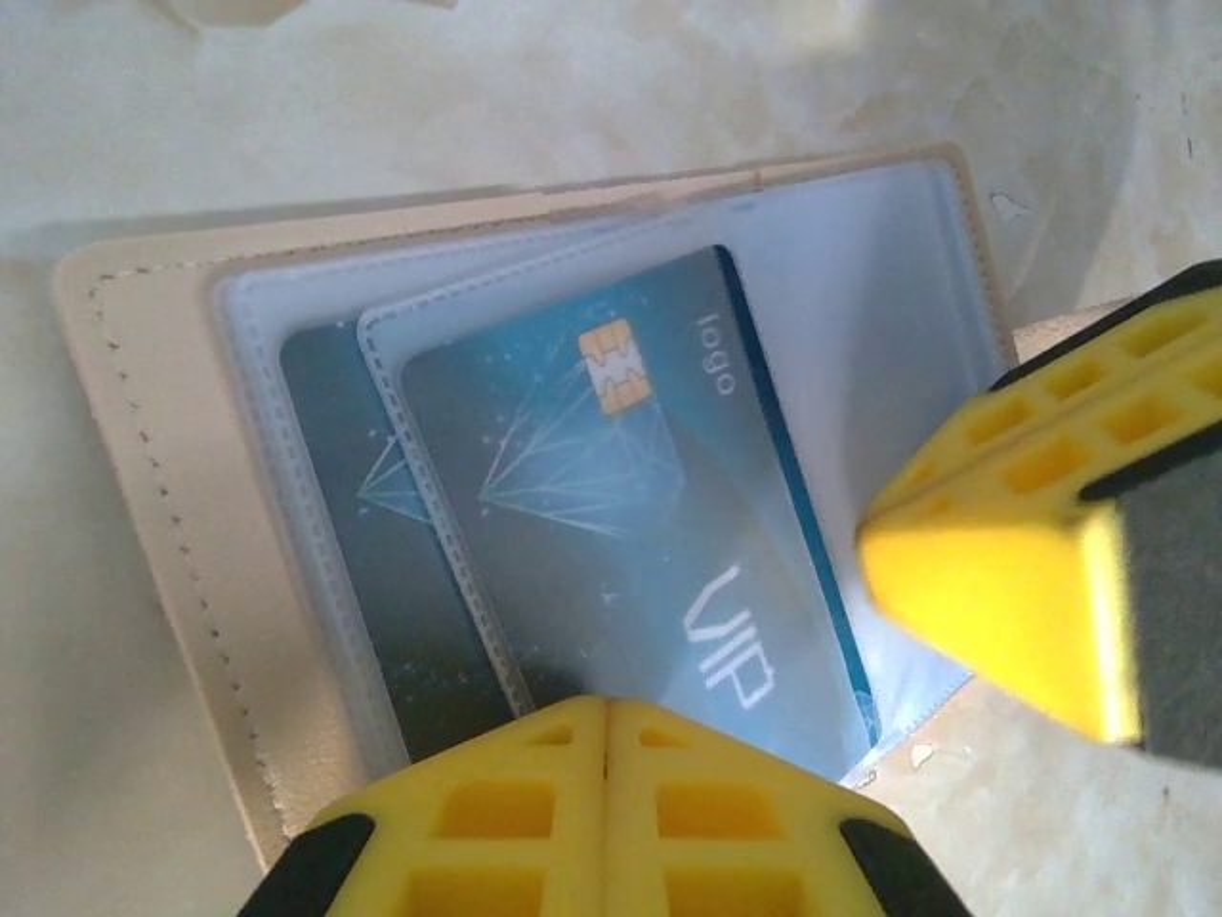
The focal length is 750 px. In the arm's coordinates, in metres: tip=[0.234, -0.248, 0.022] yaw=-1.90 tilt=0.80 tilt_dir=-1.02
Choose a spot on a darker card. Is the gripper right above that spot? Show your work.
Darker card: at (354, 497)
Going straight down, the gripper lands at: (560, 723)
Gap right in the image ≈ -0.030 m
Gap up in the image ≈ 0.030 m
Image right, in the arm's axes = (cos(yaw), sin(yaw)) = (cos(-1.90), sin(-1.90)) = (-0.323, -0.946)
Image up, in the arm's axes = (-sin(yaw), cos(yaw)) = (0.946, -0.323)
Move = gap right × image right + gap up × image up = -0.030 × (-0.323, -0.946) + 0.030 × (0.946, -0.323) = (0.038, 0.019) m
New position = tip + move = (0.234, -0.248) + (0.038, 0.019) = (0.272, -0.229) m
Distance to move = √(0.038² + 0.019²) = 0.042 m
Lined up (within 0.02 m)? 0.042 ≥ 0.02, so no
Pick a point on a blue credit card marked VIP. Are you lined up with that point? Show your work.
Blue credit card marked VIP: at (631, 516)
Going straight down, the gripper lands at: (560, 723)
Gap right in the image ≈ 0.006 m
Gap up in the image ≈ 0.029 m
Image right, in the arm's axes = (cos(yaw), sin(yaw)) = (cos(-1.90), sin(-1.90)) = (-0.323, -0.946)
Image up, in the arm's axes = (-sin(yaw), cos(yaw)) = (0.946, -0.323)
Move = gap right × image right + gap up × image up = 0.006 × (-0.323, -0.946) + 0.029 × (0.946, -0.323) = (0.025, -0.015) m
New position = tip + move = (0.234, -0.248) + (0.025, -0.015) = (0.259, -0.263) m
Distance to move = √(0.025² + (-0.015)²) = 0.029 m
Lined up (within 0.02 m)? 0.029 ≥ 0.02, so no
